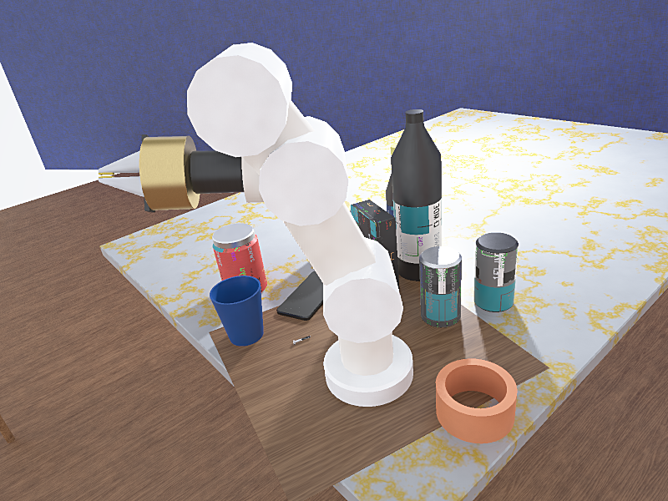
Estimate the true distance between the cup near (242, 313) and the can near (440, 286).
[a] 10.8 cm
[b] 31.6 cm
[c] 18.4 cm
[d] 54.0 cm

[b]

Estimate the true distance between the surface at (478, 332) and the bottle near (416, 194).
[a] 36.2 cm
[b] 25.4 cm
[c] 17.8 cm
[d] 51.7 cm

[b]

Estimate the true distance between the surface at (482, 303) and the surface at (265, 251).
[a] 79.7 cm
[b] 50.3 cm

[b]

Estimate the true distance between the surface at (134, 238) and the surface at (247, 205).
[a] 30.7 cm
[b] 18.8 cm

[a]

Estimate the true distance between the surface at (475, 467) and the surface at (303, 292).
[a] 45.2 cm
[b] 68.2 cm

[a]

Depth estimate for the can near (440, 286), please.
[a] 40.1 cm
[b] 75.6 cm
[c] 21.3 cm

[b]

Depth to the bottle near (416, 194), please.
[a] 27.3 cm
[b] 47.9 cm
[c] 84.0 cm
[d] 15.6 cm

[c]

